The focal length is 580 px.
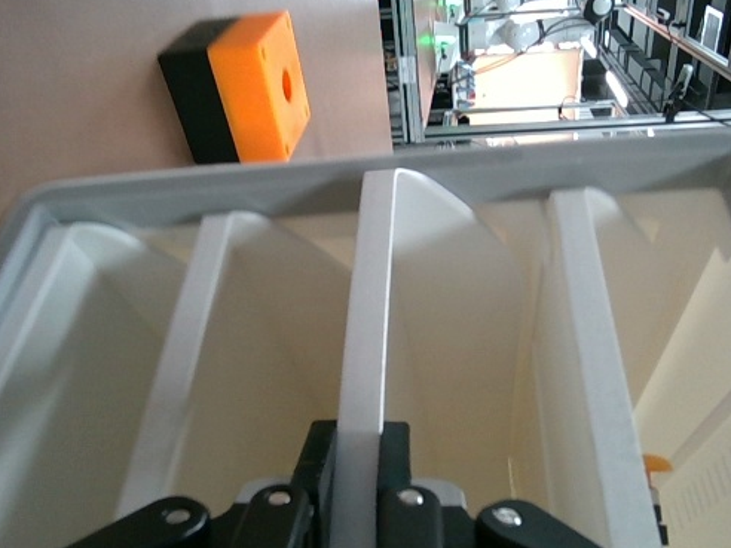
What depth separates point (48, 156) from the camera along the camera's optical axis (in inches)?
10.18

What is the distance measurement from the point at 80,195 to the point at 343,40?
660 millimetres

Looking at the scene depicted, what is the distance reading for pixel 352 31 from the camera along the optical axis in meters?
0.885

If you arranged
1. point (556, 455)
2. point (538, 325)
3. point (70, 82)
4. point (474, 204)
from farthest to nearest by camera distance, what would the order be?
point (70, 82), point (538, 325), point (474, 204), point (556, 455)

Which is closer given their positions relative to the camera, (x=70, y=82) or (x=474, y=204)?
(x=474, y=204)

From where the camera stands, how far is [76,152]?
276 mm

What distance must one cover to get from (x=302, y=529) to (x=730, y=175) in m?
0.188

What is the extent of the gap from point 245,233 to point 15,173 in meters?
0.100

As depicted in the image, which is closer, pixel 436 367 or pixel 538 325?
pixel 538 325

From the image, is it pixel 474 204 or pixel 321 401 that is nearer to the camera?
pixel 474 204

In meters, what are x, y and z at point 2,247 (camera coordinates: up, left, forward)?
(0.010, 0.140, 0.227)

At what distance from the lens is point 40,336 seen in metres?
0.221

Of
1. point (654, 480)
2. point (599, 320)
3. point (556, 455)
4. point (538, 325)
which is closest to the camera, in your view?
point (599, 320)

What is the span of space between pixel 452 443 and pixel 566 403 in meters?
0.185

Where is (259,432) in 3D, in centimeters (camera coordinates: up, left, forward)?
(-6.6, 4.4, 24.2)

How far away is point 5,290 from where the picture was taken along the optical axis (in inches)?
8.61

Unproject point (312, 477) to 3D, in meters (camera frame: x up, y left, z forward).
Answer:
(-0.046, 0.012, 0.132)

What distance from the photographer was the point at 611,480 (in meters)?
0.145

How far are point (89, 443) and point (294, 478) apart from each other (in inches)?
6.00

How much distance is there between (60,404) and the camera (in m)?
0.231

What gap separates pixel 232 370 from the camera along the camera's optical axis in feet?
0.722

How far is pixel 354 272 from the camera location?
195 mm

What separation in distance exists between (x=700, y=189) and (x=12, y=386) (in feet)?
0.848
